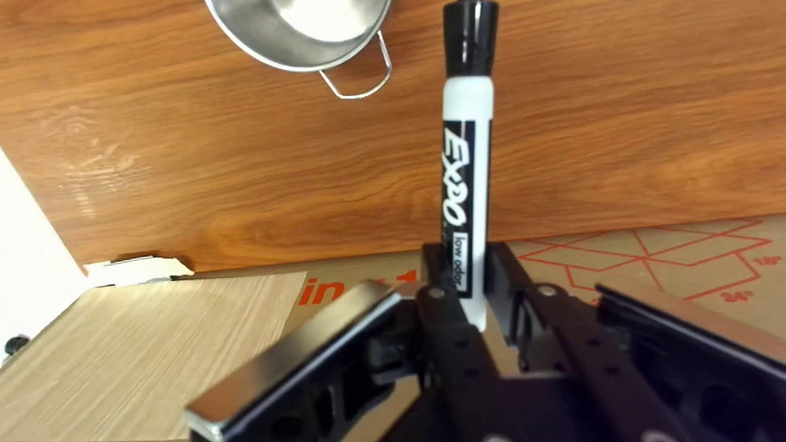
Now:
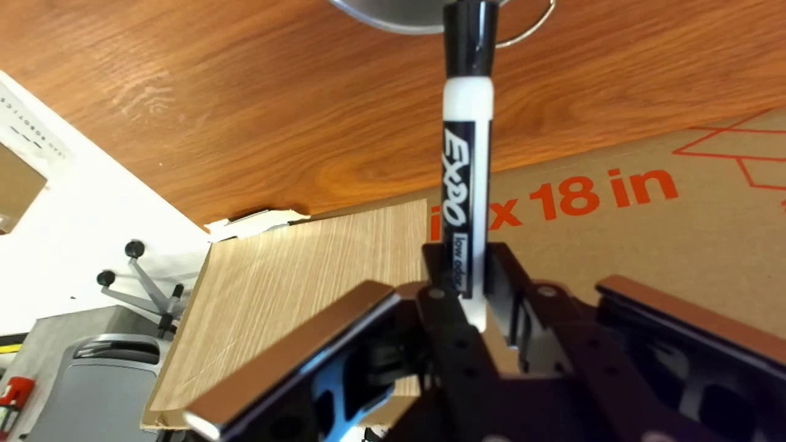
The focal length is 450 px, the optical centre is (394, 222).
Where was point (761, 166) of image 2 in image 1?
[582, 273]
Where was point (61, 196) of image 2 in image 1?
out of view
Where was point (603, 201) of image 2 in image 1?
hidden
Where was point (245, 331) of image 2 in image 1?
[73, 369]
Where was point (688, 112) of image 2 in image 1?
[535, 223]
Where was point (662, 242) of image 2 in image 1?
hidden
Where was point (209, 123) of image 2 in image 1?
[119, 152]
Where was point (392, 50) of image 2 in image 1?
[292, 117]
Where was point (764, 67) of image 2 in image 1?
[590, 194]
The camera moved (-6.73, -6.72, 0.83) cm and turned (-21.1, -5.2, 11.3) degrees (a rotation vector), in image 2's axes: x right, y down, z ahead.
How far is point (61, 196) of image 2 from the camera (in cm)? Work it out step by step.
Match in image 1: out of view, so can't triangulate
Depth: about 160.1 cm
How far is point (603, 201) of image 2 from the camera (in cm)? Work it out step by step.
Match in image 1: hidden, so can't triangulate
Depth: about 28.7 cm
